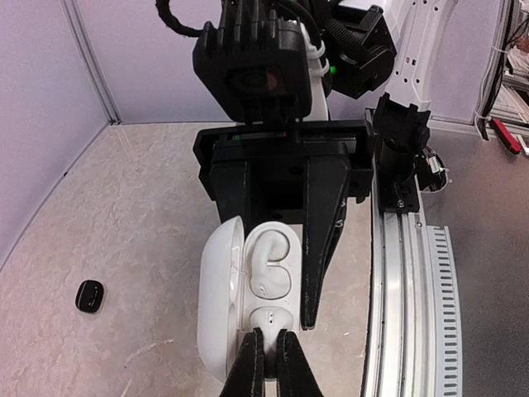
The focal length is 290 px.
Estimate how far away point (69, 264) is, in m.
0.437
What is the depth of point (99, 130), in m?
0.771
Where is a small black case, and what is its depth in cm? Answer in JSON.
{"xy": [88, 299], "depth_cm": 36.7}
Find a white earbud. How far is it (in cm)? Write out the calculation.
Position in the image: (270, 280)
Opposite edges: (270, 231), (270, 299)
Apparent span = 299 - 231 = 68 px
Actual span ≈ 2.6 cm
Distance from the camera = focal length × actual span / apparent span = 290 × 2.6 / 68 = 11.1 cm
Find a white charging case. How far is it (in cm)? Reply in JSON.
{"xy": [228, 302], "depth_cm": 9.6}
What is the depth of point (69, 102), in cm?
63.6
